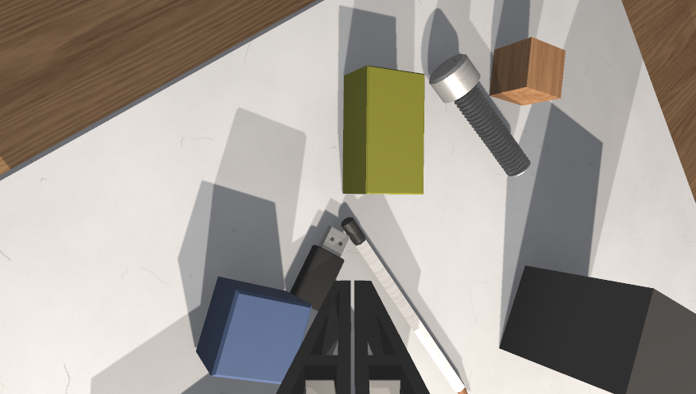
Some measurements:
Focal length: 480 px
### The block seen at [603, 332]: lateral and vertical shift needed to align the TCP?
Right 13 centimetres / down 9 centimetres.

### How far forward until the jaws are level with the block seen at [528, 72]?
About 17 centimetres.

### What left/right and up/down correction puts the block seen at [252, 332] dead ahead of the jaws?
Left 4 centimetres / down 5 centimetres.

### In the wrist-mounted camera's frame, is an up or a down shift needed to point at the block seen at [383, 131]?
Up.

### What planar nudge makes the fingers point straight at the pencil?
Right 3 centimetres / down 8 centimetres.

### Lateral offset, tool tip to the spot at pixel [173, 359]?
Left 8 centimetres.

